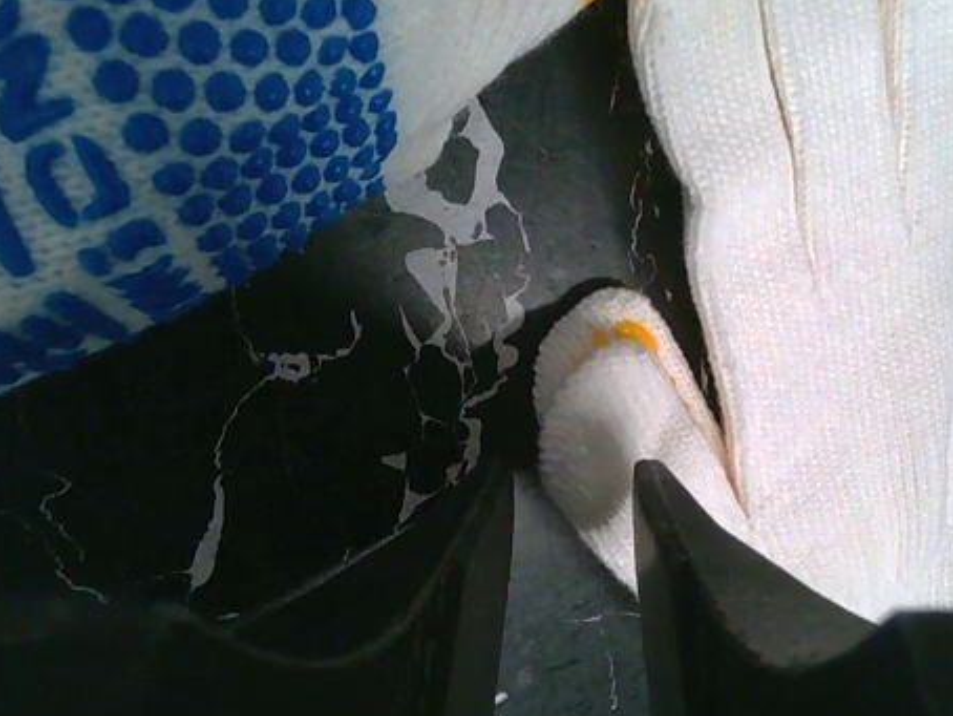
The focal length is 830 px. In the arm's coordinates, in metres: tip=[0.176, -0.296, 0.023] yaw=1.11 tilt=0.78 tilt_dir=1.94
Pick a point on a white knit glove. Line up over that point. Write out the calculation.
White knit glove: pixel (851, 76)
Going straight down, the gripper lands at: (569, 474)
Error right in the image ~ 0.057 m
Error up in the image ~ 0.069 m
Image right, in the arm's axes = (cos(yaw), sin(yaw)) = (cos(1.11), sin(1.11)) = (0.445, 0.896)
Image up, in the arm's axes = (-sin(yaw), cos(yaw)) = (-0.896, 0.445)
Move = error right * image right + error up * image up = 0.057 * (0.445, 0.896) + 0.069 * (-0.896, 0.445) = (-0.036, 0.082) m
Target = tip + move = (0.176, -0.296) + (-0.036, 0.082) = (0.140, -0.214) m
Length of the move = sqrt((-0.036)**2 + 0.082**2) = 0.090 m
Lined up before the move (within 0.02 m)? 0.090 >= 0.02, so no
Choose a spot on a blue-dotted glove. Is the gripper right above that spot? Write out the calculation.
Blue-dotted glove: pixel (183, 61)
Going straight down, the gripper lands at: (569, 474)
Error right in the image ~ -0.062 m
Error up in the image ~ 0.068 m
Image right, in the arm's axes = (cos(yaw), sin(yaw)) = (cos(1.11), sin(1.11)) = (0.445, 0.896)
Image up, in the arm's axes = (-sin(yaw), cos(yaw)) = (-0.896, 0.445)
Move = error right * image right + error up * image up = -0.062 * (0.445, 0.896) + 0.068 * (-0.896, 0.445) = (-0.089, -0.025) m
Target = tip + move = (0.176, -0.296) + (-0.089, -0.025) = (0.087, -0.321) m
Length of the move = sqrt((-0.089)**2 + (-0.025)**2) = 0.092 m
Lined up (within 0.02 m)? 0.092 >= 0.02, so no
